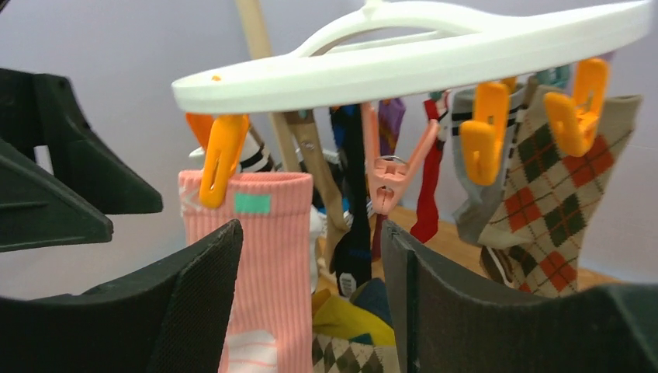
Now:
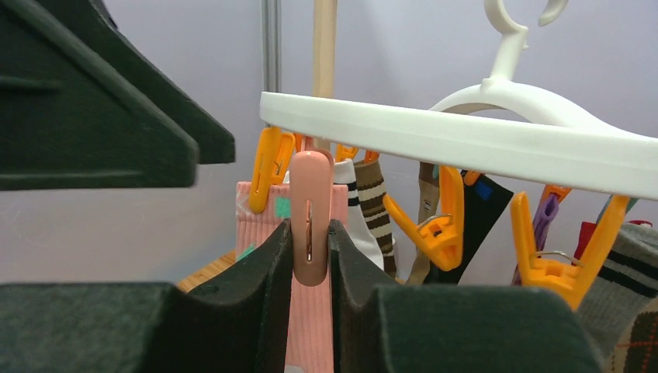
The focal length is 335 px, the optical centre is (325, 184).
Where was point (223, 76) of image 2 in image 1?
[205, 47]
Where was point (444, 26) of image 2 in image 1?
out of view
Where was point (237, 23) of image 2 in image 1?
out of view
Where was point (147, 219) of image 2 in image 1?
[168, 186]
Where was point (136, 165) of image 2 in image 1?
moved
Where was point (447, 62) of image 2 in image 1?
out of view
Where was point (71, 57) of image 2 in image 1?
moved
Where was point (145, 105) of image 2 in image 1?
moved
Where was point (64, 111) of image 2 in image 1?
moved
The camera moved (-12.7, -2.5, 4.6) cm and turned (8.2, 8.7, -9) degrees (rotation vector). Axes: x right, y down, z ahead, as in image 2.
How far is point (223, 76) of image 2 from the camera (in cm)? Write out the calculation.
Match in image 1: (205, 47)
Lens distortion: small
Corrected for the turn = (205, 47) rotated by (-8.2, -8.7, 9) degrees = (172, 73)
Disparity in x = 172 - 223 = -51 px
Pixels from centre = 172 - 325 = -153 px
Depth = (focal length × move right - pixels from centre × move ahead) / disparity = (335 × (-12.7) - (-153) × 4.6) / (-51) = (-4254.5 - (-703.8)) / (-51) = -3550.7 / (-51) = 69.6 cm
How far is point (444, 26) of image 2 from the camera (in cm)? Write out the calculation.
Match in image 1: out of view, so can't triangulate
Estimated depth ≈ 56.9 cm
